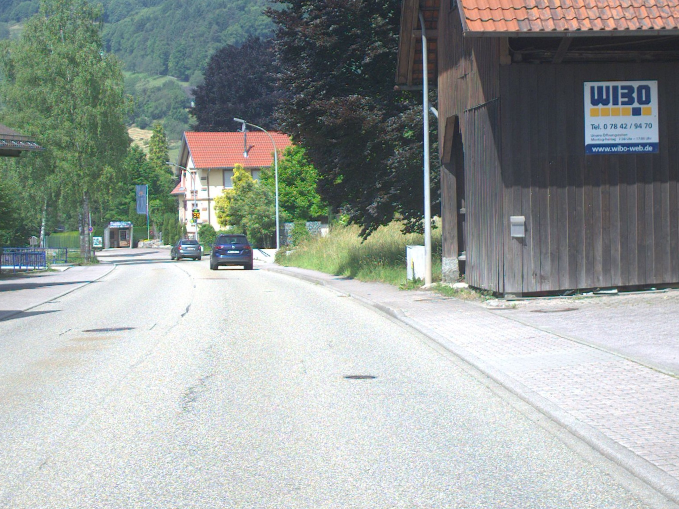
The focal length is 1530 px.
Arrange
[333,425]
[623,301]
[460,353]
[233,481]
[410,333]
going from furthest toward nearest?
[623,301]
[410,333]
[460,353]
[333,425]
[233,481]

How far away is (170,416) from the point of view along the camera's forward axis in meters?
12.3

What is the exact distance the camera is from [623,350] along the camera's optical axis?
57.2ft

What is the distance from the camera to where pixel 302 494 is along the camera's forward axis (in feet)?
29.0

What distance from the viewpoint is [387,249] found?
48406mm

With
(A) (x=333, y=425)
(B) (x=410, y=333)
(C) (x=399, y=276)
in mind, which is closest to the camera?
(A) (x=333, y=425)

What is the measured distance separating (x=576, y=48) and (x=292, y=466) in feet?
59.6

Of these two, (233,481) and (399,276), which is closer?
(233,481)

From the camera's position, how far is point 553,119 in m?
26.8

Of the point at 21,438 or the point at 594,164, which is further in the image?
the point at 594,164

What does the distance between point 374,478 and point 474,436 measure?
6.69 feet

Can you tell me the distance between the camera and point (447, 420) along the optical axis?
1229 cm

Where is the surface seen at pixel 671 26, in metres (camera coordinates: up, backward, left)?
(3.74, -25.40, -5.47)

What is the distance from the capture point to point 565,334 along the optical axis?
786 inches

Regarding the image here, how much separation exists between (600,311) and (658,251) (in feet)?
9.62

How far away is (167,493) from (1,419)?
394 cm

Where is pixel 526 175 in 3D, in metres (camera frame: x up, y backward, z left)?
(1.37, -26.79, -3.25)

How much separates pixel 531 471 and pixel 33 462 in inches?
126

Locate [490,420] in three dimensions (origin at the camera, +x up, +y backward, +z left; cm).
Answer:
(-132, -1229, -120)

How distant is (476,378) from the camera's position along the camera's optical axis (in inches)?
614

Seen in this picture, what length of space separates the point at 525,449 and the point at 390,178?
3073 centimetres

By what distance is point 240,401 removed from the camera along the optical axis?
13.5 metres
